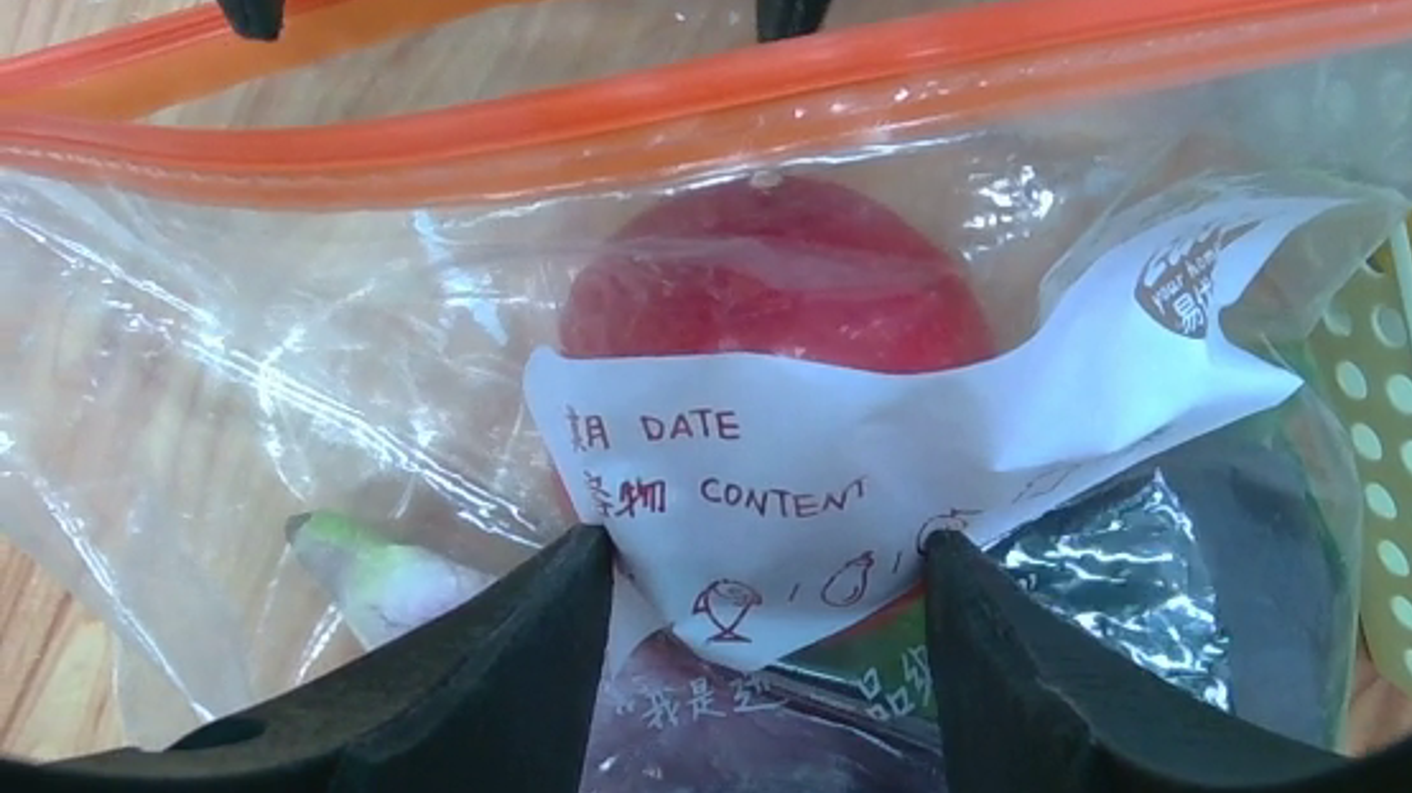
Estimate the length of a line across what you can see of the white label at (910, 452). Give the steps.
Physical size ≈ 9.9 cm
Endpoints: (590, 522), (1285, 371)
Apparent size = √((1285 - 590)² + (522 - 371)²) = 711 px
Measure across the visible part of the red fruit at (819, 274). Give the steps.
Physical size ≈ 4.6 cm
Endpoints: (593, 262), (964, 282)
Apparent size = √((964 - 593)² + (282 - 262)²) = 372 px
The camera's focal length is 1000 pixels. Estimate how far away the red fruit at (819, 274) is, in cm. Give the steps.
Depth = focal length · physical size / apparent size = 1000 · 4.6 / 372 = 12.4 cm
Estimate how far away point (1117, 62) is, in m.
0.099
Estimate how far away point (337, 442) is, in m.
0.187
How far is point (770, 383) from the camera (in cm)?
11.4
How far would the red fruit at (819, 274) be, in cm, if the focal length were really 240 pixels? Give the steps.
Depth = focal length · physical size / apparent size = 240 · 4.6 / 372 = 3.0 cm
